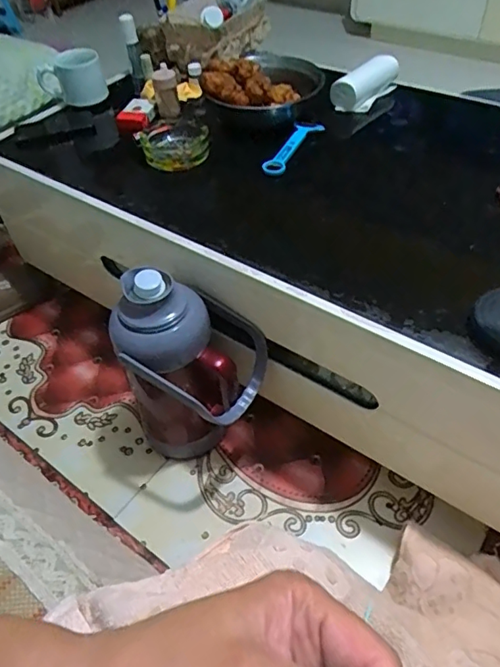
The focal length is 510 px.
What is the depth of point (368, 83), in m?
1.043
